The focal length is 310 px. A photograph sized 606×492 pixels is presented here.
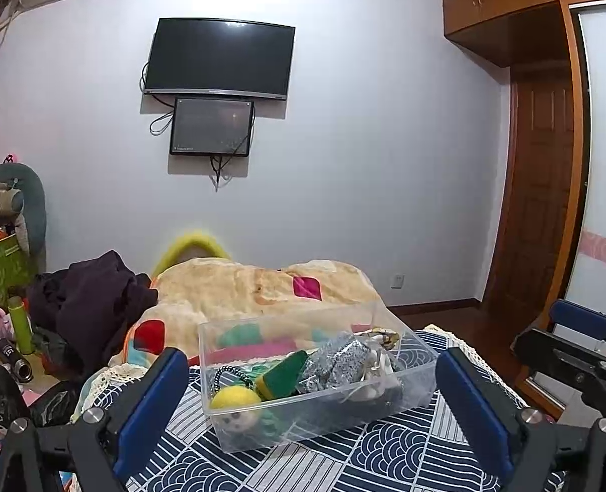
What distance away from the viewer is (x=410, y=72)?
1645 millimetres

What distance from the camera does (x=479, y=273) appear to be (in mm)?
2241

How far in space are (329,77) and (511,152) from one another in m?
1.507

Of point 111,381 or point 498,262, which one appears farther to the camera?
point 498,262

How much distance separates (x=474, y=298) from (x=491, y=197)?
852mm

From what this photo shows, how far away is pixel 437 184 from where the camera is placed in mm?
1896

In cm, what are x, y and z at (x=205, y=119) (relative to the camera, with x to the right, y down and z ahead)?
(-46.8, -60.8, 134.7)

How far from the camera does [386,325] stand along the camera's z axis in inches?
16.07

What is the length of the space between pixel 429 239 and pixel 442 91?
1.036m

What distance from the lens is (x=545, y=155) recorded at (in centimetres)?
159.1

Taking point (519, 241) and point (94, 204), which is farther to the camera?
point (519, 241)

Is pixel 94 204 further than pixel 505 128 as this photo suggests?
No

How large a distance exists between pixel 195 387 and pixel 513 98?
2.668 meters

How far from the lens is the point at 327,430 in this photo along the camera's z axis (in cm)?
28.2

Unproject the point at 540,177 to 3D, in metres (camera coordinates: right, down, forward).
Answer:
(1.648, -0.512, 1.651)

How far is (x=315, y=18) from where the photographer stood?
4.616ft

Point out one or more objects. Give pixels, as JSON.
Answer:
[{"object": "shared clear bin", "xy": [313, 407]}]

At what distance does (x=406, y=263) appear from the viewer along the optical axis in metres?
1.979
